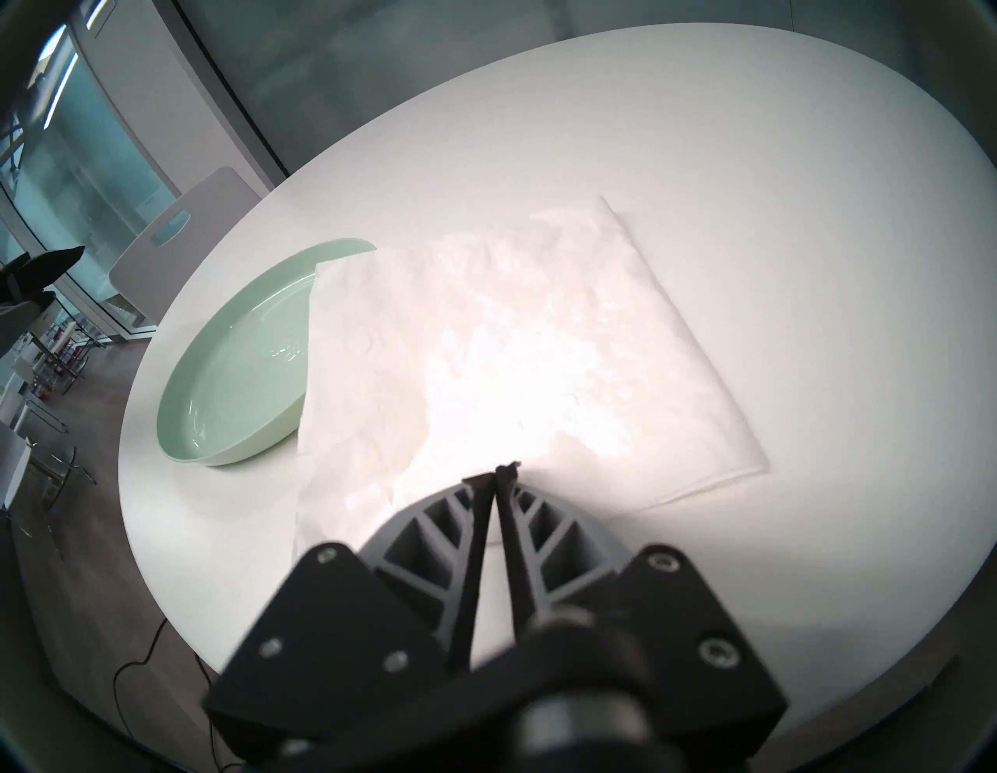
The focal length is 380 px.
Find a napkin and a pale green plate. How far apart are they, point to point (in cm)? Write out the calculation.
Napkin: pixel (513, 336), depth ≈ 17.0 cm
Pale green plate: pixel (231, 372), depth ≈ 25.6 cm
Offset across the image ≈ 19.8 cm
Depth offset = 25.6 - 17.0 = 8.6 cm
Straight-line distance = sqrt(offset across the image^2 + depth offset^2) = sqrt(19.8^2 + 8.6^2) = 21.6 cm
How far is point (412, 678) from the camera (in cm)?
4.8
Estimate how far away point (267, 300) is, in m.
0.293
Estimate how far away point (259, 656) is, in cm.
5.0
